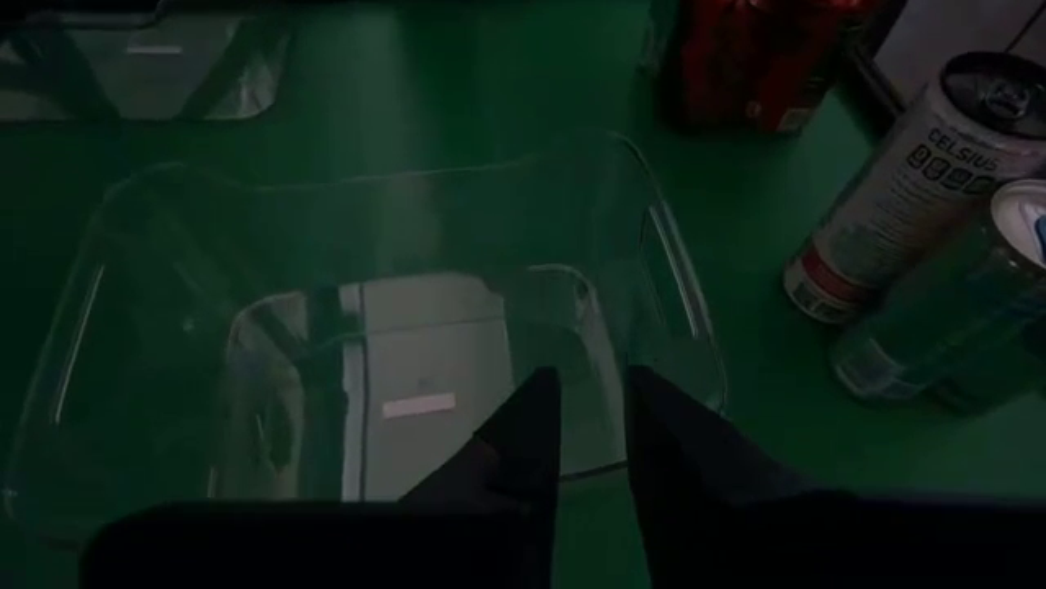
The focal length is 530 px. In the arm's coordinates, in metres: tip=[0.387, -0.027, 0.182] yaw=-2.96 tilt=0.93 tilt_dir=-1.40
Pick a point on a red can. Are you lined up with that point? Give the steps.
Red can: pixel (754, 54)
Spot straight below the gripper: (544, 533)
Gap right in the image ≈ 0.148 m
Gap up in the image ≈ 0.294 m
Image right, in the arm's axes = (cos(yaw), sin(yaw)) = (cos(-2.96), sin(-2.96)) = (-0.984, -0.181)
Image up, in the arm's axes = (-sin(yaw), cos(yaw)) = (0.181, -0.984)
Move = gap right * image right + gap up * image up = 0.148 * (-0.984, -0.181) + 0.294 * (0.181, -0.984) = (-0.092, -0.316) m
Goal = tip + move = (0.387, -0.027) + (-0.092, -0.316) = (0.295, -0.343) m
Distance to move = sqrt((-0.092)^2 + (-0.316)^2) = 0.329 m
Lined up (within 0.02 m)? 0.329 >= 0.02, so no
